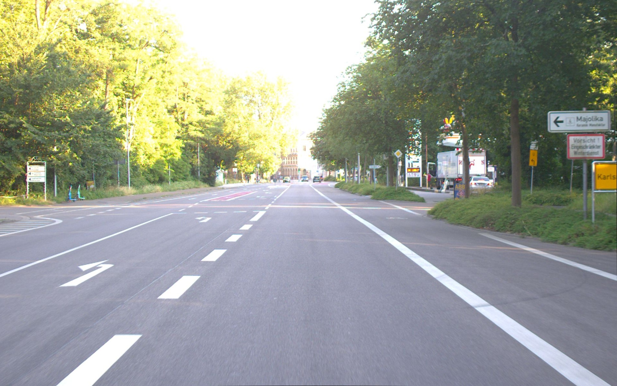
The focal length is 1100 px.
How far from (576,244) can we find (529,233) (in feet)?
11.5

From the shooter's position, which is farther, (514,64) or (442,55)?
(442,55)

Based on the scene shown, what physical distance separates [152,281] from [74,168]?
5665cm

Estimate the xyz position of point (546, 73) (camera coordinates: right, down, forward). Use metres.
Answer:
(7.09, -3.40, 32.50)

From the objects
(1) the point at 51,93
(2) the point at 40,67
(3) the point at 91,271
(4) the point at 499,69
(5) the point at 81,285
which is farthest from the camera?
(1) the point at 51,93

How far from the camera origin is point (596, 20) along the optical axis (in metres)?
29.9

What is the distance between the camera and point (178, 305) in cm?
1302

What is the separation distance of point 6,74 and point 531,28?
158 ft

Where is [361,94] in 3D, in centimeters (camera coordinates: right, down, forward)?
(350, -595, 6976)

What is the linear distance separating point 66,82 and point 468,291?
55206 millimetres

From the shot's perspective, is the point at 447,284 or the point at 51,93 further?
the point at 51,93

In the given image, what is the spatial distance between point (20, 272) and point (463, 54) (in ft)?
44.7

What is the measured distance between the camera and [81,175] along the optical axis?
78.2 m

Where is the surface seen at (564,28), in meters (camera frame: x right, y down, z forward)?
(7.48, -4.62, 31.92)

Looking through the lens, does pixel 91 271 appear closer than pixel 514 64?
Yes

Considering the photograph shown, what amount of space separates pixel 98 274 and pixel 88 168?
55.0 metres

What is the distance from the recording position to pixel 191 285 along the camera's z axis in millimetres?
15389

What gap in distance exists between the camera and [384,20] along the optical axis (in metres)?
31.7

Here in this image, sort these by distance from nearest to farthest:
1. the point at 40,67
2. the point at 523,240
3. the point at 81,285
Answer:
the point at 81,285 < the point at 523,240 < the point at 40,67

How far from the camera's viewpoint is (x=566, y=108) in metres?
29.3

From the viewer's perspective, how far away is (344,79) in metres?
73.5

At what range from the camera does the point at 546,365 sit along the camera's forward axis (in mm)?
9054

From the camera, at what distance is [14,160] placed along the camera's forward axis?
221ft
